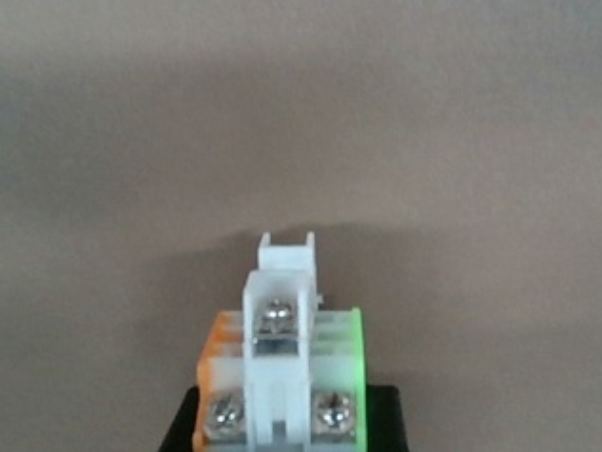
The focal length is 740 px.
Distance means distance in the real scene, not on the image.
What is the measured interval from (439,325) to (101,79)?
0.090 meters

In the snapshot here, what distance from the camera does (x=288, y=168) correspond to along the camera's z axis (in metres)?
0.155

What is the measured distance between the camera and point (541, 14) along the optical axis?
0.474ft

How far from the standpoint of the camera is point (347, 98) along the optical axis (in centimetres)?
15.0

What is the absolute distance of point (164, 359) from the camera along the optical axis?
6.68 inches

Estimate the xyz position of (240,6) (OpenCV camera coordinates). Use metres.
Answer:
(-0.012, -0.044, 0.144)

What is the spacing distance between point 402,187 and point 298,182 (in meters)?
0.022

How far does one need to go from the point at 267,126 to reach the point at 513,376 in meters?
0.080

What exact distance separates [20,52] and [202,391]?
76 millimetres

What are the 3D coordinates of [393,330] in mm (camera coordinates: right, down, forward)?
(21, 23, 167)

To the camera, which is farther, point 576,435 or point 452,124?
point 576,435

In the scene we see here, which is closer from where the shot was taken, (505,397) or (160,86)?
(160,86)

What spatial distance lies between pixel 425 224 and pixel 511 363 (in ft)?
0.130

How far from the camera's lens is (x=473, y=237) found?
6.29 inches

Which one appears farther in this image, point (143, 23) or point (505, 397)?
point (505, 397)

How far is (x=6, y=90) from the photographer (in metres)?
0.150

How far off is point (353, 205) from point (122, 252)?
50 millimetres

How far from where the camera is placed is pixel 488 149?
0.154 meters

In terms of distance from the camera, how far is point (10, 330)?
167 mm

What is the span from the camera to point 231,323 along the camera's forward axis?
151 millimetres

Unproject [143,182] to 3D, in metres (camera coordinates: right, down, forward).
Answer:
(-0.033, -0.009, 0.156)
